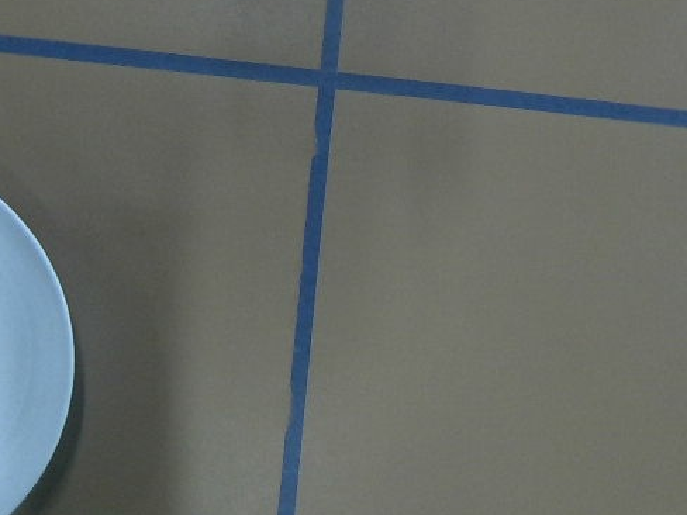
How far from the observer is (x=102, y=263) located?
362 millimetres

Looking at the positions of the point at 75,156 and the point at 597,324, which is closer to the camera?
the point at 75,156

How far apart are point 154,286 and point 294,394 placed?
102 millimetres

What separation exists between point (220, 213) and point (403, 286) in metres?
0.114

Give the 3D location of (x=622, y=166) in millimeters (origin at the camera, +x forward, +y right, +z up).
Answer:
(396, 165, 54)

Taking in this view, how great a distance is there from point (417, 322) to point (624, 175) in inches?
5.96

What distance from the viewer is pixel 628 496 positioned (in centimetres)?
39.6

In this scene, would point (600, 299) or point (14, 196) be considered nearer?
point (14, 196)

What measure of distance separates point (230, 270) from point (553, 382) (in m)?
0.201

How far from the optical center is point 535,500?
0.389 metres

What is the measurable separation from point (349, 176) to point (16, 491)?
25.1 centimetres

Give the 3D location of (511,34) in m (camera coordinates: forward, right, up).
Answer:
(0.388, 0.098, 0.131)

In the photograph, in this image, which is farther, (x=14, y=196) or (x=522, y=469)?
(x=522, y=469)

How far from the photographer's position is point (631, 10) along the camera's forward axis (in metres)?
0.396

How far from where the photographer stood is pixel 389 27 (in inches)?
14.96

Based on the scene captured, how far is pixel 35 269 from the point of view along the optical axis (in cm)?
34.0

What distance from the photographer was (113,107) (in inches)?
14.27

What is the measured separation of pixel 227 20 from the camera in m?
0.370

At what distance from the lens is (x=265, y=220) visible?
372mm

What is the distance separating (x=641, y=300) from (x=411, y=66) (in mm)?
194

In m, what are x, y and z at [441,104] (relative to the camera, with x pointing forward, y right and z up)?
(0.383, 0.057, 0.089)
